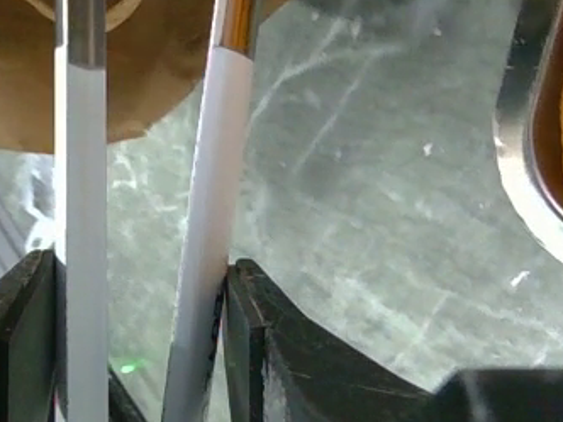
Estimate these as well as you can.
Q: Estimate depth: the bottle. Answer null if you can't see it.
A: null
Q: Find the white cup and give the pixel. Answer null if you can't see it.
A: null
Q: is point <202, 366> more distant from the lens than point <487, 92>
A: no
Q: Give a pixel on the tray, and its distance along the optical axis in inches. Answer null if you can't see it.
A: <545, 114>, 7.7 inches
